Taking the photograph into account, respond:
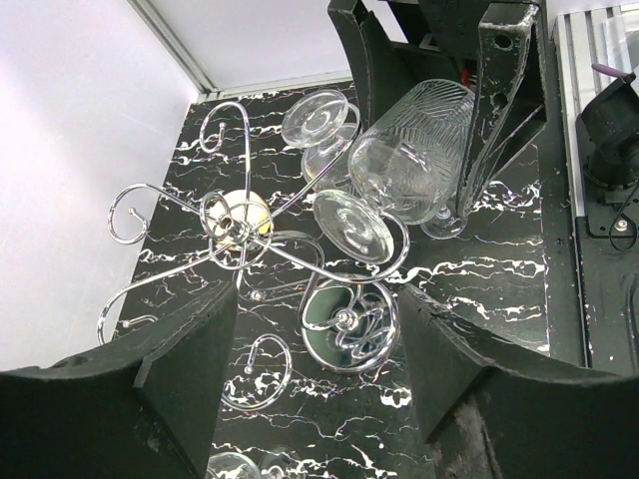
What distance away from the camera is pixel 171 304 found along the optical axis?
2.277 ft

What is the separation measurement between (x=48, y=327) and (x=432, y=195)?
2.085 feet

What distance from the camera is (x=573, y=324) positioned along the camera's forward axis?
49.1cm

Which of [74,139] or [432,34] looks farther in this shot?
[74,139]

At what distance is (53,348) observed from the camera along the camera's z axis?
0.607 m

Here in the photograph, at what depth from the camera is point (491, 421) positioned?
0.230 ft

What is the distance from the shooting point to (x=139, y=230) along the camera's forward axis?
2.523ft

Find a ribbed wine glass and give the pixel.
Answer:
(411, 159)

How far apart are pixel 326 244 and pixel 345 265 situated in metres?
0.051

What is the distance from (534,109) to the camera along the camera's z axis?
22.6 cm

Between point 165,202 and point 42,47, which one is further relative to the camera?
point 165,202

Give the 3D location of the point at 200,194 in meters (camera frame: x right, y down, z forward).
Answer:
(-0.241, -0.098, 0.777)

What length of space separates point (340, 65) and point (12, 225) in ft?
2.160

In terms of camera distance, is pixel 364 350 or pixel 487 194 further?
pixel 487 194

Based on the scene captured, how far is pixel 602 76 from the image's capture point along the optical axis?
594 mm

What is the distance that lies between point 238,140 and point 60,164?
32.0cm

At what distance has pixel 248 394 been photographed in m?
0.583

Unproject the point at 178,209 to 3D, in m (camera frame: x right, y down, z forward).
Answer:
(-0.287, -0.068, 0.781)
